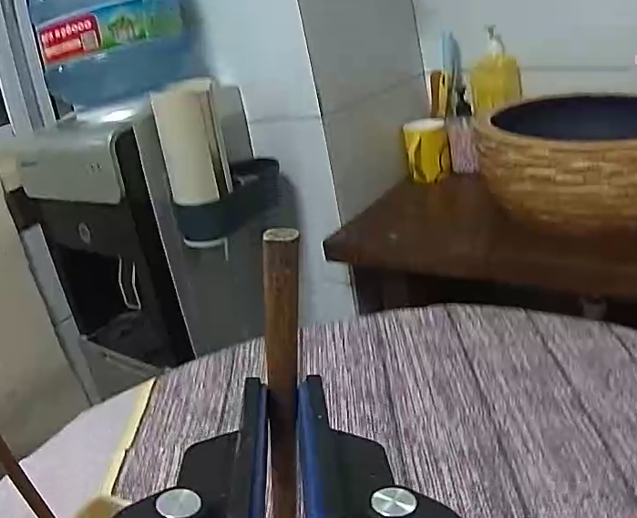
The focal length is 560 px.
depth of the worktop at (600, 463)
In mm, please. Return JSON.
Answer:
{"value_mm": 377}
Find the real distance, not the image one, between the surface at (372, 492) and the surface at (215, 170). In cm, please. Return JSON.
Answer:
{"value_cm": 73.3}
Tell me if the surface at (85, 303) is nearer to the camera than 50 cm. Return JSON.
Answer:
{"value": false}
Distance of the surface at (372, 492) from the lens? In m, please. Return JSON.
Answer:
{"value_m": 0.083}
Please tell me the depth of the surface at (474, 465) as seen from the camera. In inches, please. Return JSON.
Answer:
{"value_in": 16.0}
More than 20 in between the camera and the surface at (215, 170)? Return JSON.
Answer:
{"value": true}
